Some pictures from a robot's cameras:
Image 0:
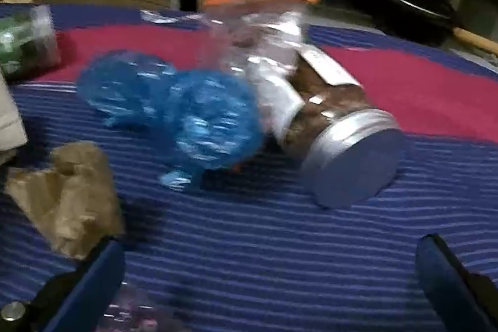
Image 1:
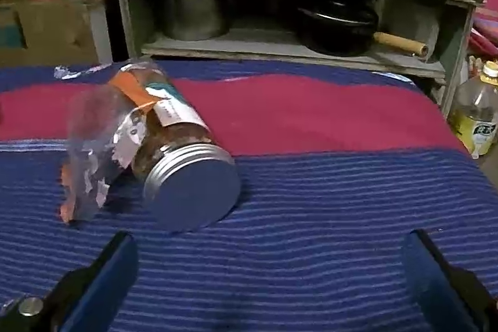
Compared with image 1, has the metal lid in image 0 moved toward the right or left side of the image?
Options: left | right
right

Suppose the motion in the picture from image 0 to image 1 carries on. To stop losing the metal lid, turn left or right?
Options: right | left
left

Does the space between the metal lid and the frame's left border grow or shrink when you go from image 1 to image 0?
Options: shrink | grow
grow

